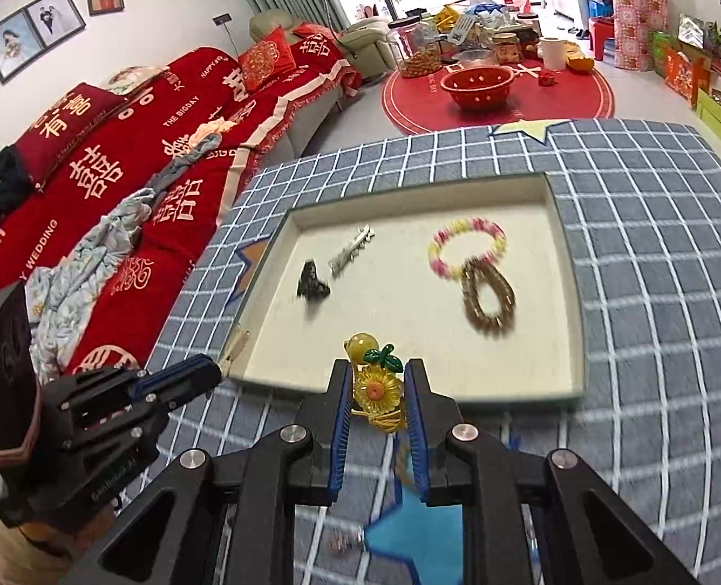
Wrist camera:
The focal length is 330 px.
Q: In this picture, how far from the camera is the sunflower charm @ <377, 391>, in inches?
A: Its depth is about 4.6 inches.
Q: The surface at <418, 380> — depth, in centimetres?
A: About 10.0 centimetres.
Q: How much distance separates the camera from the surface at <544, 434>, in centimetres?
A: Depth: 17.6 centimetres.
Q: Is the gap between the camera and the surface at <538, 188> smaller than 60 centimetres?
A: Yes.
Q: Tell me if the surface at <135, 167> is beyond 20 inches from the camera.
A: Yes.
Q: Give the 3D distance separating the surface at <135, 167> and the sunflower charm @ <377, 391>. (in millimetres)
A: It's about 1661 millimetres.
